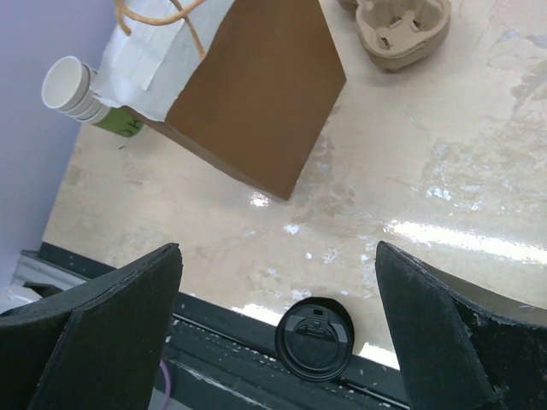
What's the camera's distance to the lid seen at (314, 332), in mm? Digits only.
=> 404
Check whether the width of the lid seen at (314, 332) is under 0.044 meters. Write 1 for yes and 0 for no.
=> 0
